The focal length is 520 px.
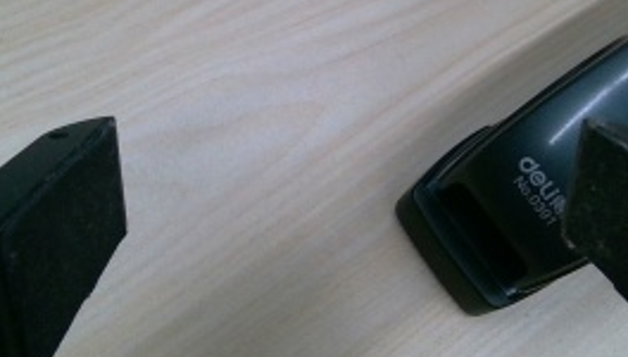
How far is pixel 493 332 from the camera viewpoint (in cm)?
17.1

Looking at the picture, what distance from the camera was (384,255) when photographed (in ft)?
0.57

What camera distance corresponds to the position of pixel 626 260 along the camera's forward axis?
3.42 inches

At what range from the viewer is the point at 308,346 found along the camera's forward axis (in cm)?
16.1

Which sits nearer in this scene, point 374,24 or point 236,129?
point 236,129

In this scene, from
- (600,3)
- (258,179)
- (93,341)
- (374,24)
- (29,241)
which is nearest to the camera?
(29,241)

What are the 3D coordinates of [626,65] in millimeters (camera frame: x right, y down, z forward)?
(89, -32, 145)

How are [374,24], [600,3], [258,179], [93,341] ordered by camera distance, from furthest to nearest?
1. [600,3]
2. [374,24]
3. [258,179]
4. [93,341]

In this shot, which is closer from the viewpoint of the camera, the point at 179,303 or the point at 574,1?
the point at 179,303

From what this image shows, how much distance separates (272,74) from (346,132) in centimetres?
3.5

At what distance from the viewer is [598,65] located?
0.15m

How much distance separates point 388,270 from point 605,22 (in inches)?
5.89

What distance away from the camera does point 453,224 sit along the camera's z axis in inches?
6.39

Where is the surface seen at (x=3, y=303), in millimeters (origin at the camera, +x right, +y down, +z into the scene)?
(-38, 15, 64)

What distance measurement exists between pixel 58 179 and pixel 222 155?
10.3 cm

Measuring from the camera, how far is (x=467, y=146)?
0.18 metres

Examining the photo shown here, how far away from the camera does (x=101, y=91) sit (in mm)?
179

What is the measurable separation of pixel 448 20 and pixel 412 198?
85 millimetres

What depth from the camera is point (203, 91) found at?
0.18 metres

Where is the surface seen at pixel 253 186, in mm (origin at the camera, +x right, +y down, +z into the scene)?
(-20, 3, 175)

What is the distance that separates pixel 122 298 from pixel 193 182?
0.04 meters

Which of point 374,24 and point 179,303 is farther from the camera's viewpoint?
point 374,24

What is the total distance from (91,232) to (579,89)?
0.13 metres
